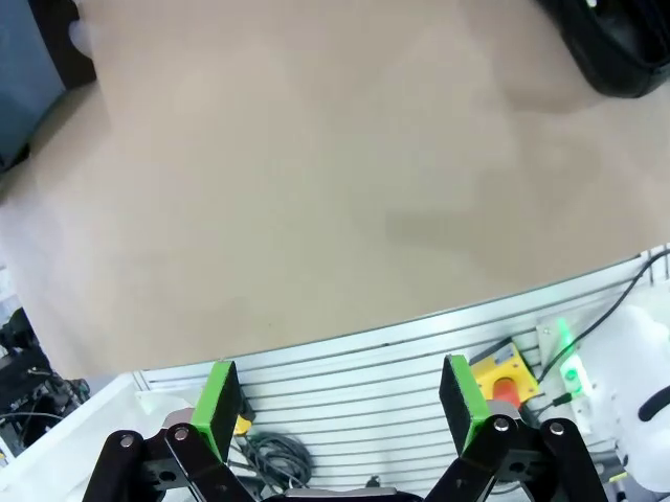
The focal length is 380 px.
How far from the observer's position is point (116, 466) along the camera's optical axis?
0.074 m

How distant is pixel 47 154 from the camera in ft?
1.515

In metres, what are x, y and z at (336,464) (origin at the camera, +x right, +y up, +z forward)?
(0.003, -0.396, 0.656)

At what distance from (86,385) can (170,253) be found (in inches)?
92.85

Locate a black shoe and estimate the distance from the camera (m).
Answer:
(618, 43), 0.195 m

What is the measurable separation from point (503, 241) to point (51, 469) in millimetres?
1866

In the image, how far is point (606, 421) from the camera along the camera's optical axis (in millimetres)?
333

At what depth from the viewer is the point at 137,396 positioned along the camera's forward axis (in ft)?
2.491

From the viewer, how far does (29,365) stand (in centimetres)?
196.9

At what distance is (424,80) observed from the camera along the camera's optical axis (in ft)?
1.007

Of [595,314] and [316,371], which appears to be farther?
[316,371]

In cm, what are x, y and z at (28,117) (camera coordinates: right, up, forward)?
(-41.8, 19.3, 37.1)

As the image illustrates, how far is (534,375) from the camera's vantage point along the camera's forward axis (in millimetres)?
485

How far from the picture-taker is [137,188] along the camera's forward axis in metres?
0.427

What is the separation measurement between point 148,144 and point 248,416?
0.500 metres

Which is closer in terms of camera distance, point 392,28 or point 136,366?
point 392,28

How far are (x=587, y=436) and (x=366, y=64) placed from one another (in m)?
0.622

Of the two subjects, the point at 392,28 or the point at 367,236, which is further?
the point at 367,236
